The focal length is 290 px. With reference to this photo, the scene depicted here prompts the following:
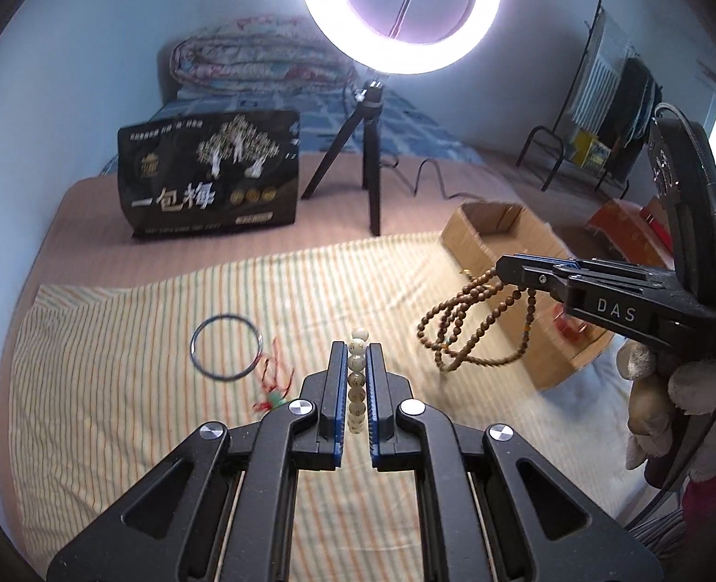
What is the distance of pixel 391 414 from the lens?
0.249 ft

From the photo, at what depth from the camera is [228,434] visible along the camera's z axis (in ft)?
0.206

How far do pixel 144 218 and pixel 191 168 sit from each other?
0.090 metres

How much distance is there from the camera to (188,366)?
225 millimetres

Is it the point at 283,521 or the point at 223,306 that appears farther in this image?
the point at 223,306

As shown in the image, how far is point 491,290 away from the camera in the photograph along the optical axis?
0.194 m

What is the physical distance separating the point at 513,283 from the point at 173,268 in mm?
341

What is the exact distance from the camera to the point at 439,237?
40.5 cm

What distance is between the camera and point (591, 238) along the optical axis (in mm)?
1311

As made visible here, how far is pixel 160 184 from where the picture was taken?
0.265m

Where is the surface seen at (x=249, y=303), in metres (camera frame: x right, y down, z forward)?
(-0.111, 0.013, 0.281)

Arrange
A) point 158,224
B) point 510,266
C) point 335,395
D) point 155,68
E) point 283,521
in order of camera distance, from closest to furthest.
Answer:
point 283,521, point 335,395, point 510,266, point 158,224, point 155,68

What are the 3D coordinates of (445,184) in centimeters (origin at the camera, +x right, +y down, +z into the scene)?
(17.6, -21.2, 52.8)

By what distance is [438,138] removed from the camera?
30.18 inches

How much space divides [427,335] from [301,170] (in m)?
0.355

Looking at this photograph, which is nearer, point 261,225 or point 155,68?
point 261,225

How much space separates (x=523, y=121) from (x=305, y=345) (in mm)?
2345

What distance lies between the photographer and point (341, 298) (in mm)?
307

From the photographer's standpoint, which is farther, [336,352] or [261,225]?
[261,225]

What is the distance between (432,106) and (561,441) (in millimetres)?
1875

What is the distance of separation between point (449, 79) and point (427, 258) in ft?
5.522

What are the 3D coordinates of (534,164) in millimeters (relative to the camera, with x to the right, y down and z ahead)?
(1433, -994, 1835)

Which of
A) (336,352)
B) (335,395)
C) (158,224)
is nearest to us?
(335,395)
